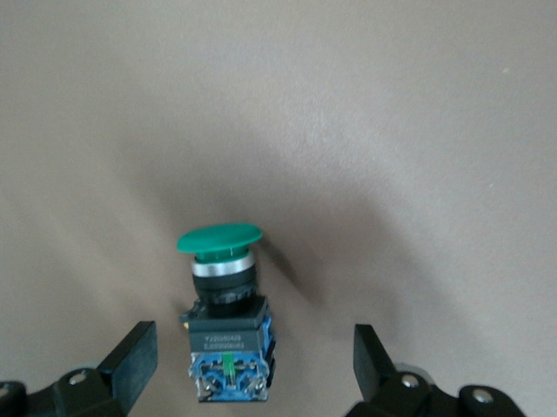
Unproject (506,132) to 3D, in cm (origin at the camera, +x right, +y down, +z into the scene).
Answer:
(10.4, -3.6, 15.4)

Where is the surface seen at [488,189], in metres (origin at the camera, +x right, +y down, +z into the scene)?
(0.097, -0.009, 0.156)

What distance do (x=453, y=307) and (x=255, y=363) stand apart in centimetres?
9.8

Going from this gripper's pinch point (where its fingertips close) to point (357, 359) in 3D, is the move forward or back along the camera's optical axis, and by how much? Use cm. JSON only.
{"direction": "back", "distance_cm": 2.4}

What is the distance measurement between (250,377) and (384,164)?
0.383ft

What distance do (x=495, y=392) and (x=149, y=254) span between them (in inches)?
6.22

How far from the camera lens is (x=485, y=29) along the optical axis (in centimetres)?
15.1

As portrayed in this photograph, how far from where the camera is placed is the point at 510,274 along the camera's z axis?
158mm

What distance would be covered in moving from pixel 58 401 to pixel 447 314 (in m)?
0.160

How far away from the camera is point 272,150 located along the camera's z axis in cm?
16.7

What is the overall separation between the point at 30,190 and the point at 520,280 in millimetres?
256

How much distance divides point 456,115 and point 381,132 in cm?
3.5

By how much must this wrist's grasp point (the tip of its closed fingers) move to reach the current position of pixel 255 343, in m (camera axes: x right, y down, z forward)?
(0.000, -0.001, -0.016)

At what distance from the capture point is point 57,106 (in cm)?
17.8

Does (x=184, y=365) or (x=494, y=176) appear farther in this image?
(x=184, y=365)

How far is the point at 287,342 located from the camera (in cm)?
17.4

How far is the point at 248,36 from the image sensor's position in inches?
6.46

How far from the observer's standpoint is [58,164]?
0.592ft

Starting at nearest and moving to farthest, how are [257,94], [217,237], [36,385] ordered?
1. [217,237]
2. [257,94]
3. [36,385]

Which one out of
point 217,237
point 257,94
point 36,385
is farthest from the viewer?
point 36,385

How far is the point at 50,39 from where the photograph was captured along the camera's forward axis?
176 millimetres

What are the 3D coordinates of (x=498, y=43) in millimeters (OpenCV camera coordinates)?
(99, -76, 151)

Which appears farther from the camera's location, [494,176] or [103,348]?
[103,348]

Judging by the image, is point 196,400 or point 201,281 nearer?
point 201,281

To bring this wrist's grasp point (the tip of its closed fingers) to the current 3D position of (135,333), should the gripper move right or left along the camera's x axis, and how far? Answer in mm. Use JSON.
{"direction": "left", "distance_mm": 49}

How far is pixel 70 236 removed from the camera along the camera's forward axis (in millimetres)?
183

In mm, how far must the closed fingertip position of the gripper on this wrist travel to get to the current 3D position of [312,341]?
29
